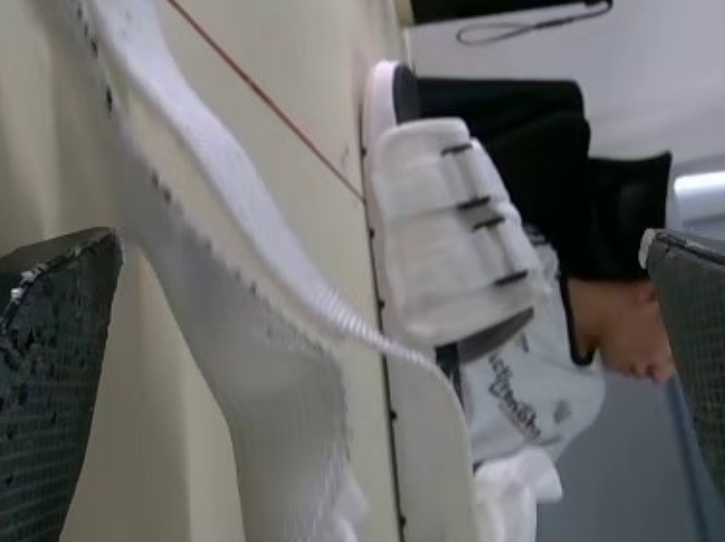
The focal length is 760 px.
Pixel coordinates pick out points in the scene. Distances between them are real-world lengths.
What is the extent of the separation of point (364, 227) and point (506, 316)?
7.7 centimetres

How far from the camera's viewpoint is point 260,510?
10.8 centimetres

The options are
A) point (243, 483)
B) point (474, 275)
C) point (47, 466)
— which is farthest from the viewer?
point (474, 275)

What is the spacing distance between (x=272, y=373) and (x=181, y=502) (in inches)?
1.17

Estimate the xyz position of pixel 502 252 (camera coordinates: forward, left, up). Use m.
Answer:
(0.354, -0.064, 0.009)

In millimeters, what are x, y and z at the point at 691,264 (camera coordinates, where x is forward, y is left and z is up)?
(93, -39, 1)

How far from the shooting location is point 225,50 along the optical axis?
0.170 m

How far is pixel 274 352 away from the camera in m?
0.097

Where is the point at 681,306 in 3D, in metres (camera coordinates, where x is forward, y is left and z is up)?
(0.095, -0.039, -0.004)

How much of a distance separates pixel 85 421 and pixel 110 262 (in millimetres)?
19

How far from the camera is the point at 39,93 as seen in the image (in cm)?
9.3

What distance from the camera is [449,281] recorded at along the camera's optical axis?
1.152ft

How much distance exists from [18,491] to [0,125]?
0.046m

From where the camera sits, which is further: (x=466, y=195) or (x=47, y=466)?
(x=466, y=195)

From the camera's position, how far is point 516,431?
1155 mm

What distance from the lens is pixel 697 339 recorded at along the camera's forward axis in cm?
9.1

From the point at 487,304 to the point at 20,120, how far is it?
281mm

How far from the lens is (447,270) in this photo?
0.352 meters

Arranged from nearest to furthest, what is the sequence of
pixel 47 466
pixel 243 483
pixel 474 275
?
pixel 47 466 < pixel 243 483 < pixel 474 275

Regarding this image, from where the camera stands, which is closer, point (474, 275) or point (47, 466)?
point (47, 466)

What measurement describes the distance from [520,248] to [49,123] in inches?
11.29

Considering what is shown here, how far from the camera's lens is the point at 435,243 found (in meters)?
0.354
